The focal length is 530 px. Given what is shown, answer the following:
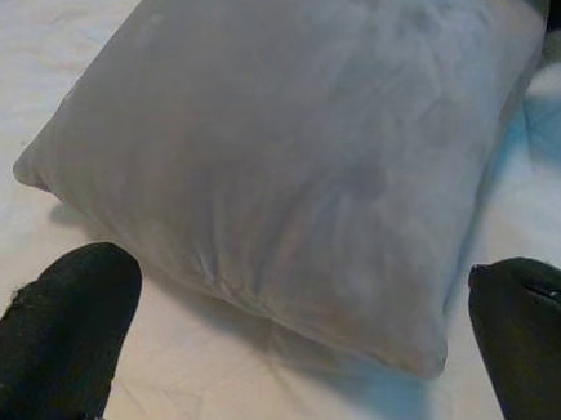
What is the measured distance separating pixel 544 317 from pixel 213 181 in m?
0.14

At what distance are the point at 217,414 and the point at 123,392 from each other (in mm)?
52

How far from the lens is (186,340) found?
278 mm

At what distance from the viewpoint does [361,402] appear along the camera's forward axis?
247mm

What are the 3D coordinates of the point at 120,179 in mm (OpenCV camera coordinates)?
(-70, -13, 229)

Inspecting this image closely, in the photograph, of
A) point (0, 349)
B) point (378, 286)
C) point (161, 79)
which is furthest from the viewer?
point (161, 79)

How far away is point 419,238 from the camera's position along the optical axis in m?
0.18

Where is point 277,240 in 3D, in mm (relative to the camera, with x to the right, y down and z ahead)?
(-1, 11, 190)

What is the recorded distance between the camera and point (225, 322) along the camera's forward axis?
0.922ft

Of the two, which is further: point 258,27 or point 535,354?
point 258,27

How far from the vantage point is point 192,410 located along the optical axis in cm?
25.5

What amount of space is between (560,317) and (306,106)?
0.13m

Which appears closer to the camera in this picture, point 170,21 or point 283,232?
point 283,232

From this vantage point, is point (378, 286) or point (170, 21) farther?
point (170, 21)

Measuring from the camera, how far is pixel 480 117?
207mm

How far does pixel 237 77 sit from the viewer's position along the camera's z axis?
0.20 metres

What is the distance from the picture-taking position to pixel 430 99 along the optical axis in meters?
0.20

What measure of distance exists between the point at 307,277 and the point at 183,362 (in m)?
0.12

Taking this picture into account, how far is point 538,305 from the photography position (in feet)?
0.27

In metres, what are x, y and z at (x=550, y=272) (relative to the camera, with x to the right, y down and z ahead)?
(0.044, 0.010, 0.087)

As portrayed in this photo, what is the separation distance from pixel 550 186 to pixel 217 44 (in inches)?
8.09

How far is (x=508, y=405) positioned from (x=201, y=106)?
0.497 ft

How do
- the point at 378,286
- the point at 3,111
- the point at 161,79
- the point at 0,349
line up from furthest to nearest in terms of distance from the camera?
the point at 3,111
the point at 161,79
the point at 378,286
the point at 0,349
